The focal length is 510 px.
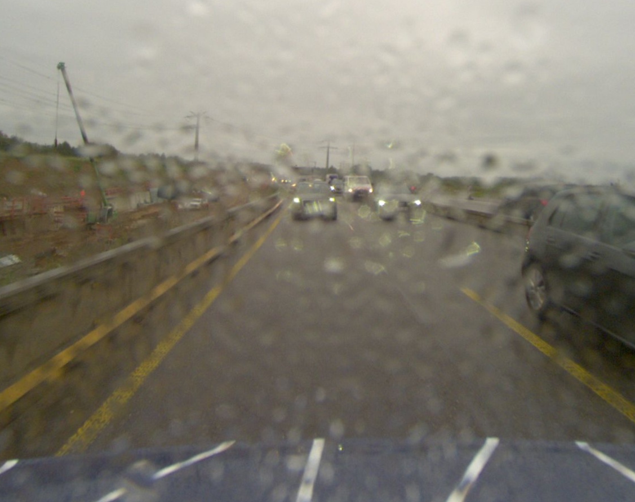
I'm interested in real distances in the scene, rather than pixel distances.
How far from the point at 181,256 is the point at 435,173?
46.1 metres

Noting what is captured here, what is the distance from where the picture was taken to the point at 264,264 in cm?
1017

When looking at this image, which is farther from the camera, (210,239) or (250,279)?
(210,239)

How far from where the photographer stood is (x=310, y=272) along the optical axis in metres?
9.23

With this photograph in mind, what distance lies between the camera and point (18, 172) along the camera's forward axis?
2655 inches

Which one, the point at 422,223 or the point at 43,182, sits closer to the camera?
the point at 422,223

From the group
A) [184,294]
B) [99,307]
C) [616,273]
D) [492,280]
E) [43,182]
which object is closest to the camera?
[616,273]

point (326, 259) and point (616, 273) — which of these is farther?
point (326, 259)

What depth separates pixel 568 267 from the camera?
4.85 metres

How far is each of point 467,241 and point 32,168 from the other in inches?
2909

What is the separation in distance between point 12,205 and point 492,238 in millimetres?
54034

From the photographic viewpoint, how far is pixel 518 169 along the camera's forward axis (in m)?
31.1

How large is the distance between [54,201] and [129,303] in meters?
58.6

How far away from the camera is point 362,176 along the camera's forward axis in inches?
1490

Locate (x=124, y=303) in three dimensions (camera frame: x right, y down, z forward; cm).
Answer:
(-202, 54, 552)

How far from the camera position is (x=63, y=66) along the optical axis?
149 ft

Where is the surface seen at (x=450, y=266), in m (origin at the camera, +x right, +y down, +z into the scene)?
(2.52, 0.27, 9.74)

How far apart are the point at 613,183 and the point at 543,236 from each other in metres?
38.4

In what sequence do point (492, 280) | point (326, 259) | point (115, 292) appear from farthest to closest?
point (326, 259), point (492, 280), point (115, 292)

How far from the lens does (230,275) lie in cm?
907

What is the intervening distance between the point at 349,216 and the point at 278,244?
9728mm

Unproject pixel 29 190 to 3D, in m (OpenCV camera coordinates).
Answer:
(-35.95, -7.62, 63.99)

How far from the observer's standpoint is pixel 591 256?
4.27 metres
